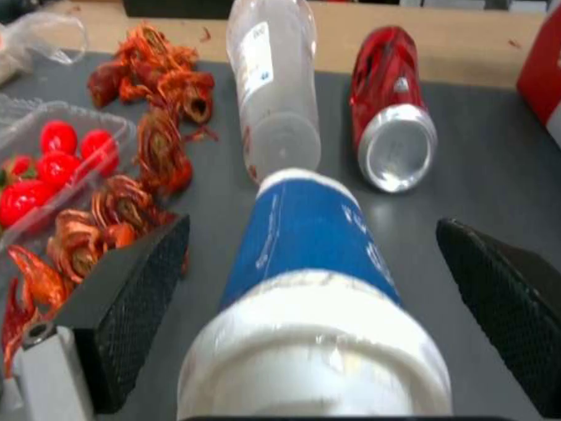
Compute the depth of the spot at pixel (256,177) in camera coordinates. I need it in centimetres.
24.2 cm
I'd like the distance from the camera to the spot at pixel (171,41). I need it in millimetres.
462 mm
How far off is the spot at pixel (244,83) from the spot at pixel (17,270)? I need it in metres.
0.183 m
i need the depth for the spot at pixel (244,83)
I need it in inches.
9.6 in
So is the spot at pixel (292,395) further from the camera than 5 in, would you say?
No
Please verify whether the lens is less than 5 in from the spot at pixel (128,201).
No
